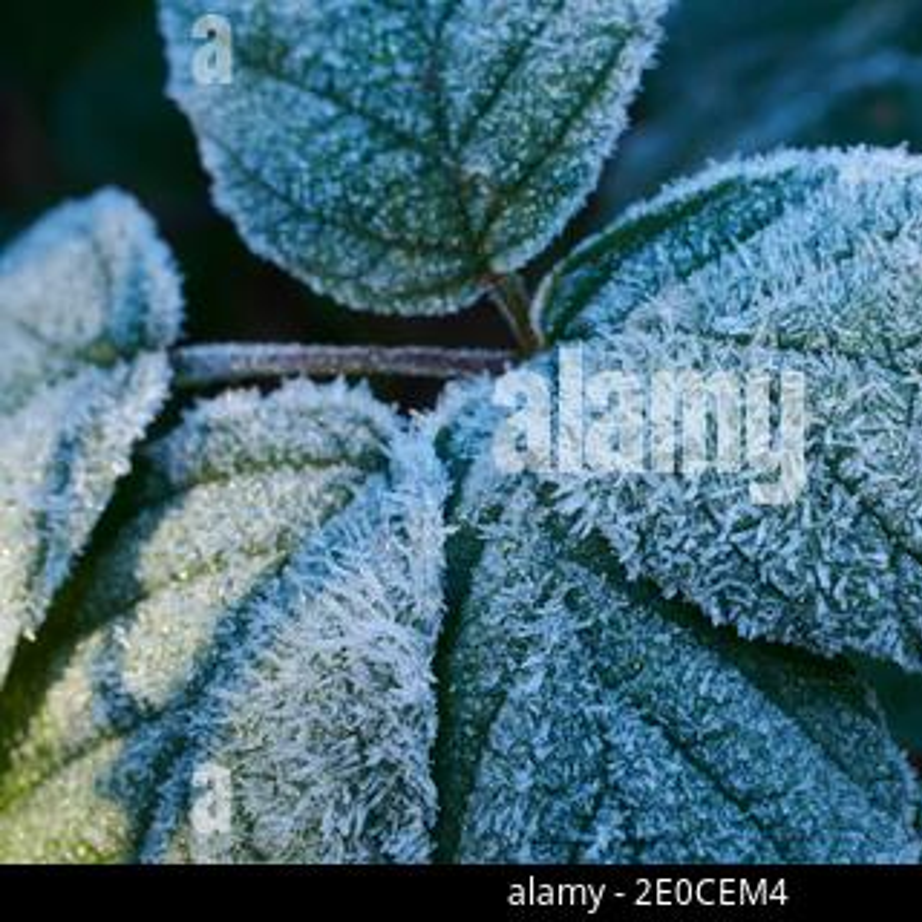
In camera coordinates, the frost-covered stem at (329,361) has a depth of 19.1 cm.
The real-world width of the frost-covered stem at (329,361) is close to 0.2 cm.
